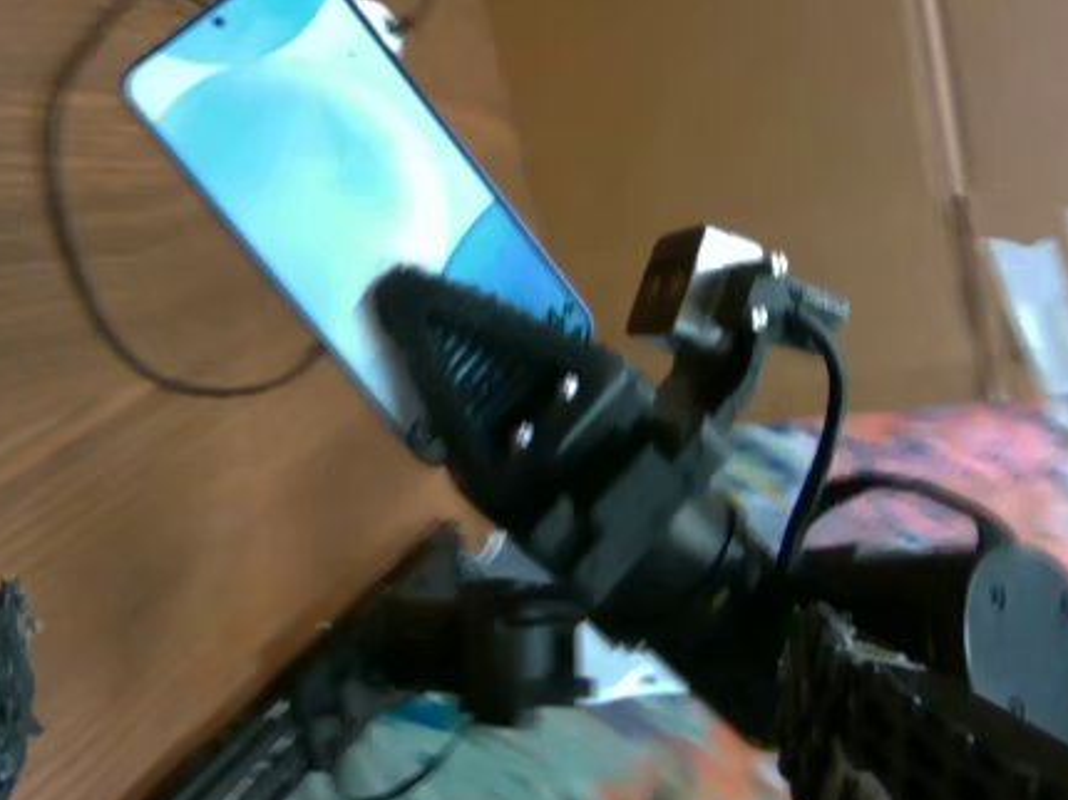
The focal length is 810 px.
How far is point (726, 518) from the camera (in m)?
0.261
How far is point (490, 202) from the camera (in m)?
0.263
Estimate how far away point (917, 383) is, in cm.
87.5
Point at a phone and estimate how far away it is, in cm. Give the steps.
Pixel: (284, 108)
Edges: (267, 271), (448, 132)
Size in pixels = sqrt((448 - 267)^2 + (271 - 132)^2) = 228 px
True size ≈ 7.3 cm
Depth = focal length * true size / size in pixels = 810 * 7.3 / 228 = 25.9 cm
